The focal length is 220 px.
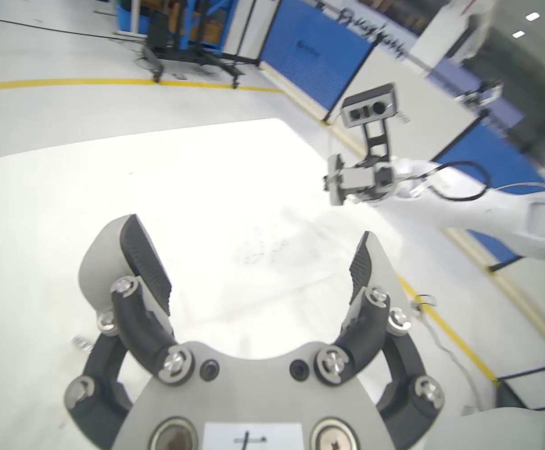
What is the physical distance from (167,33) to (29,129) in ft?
4.75

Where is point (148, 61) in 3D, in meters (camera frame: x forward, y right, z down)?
(1.901, -1.191, -1.579)

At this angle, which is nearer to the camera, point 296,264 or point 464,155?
point 296,264

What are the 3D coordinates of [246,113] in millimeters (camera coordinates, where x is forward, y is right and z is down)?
(2199, -275, -1161)

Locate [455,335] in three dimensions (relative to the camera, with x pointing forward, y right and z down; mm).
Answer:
(1737, 1495, 898)

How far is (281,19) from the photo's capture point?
273.2cm

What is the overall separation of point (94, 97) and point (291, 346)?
76.07 inches

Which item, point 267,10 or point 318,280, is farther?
point 267,10

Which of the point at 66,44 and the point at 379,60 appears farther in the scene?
the point at 379,60

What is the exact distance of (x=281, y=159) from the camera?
60.8 centimetres

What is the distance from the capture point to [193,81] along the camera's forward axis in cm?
206.2

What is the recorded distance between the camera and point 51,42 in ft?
4.71

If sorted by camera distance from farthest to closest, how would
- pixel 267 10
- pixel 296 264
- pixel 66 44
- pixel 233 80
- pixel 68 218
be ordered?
pixel 267 10 → pixel 233 80 → pixel 66 44 → pixel 296 264 → pixel 68 218

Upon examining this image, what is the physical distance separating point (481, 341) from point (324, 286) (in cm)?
243.5

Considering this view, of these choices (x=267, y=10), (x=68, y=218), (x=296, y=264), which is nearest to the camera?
(x=68, y=218)

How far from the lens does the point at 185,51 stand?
2.04 metres

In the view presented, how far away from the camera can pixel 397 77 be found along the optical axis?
7.958ft

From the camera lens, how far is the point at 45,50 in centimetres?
135.9

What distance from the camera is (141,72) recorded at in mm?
1746

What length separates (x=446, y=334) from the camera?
1685 mm

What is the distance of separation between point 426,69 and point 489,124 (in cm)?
89.6

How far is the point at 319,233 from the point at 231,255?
0.23 m

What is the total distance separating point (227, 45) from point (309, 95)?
127.0 cm
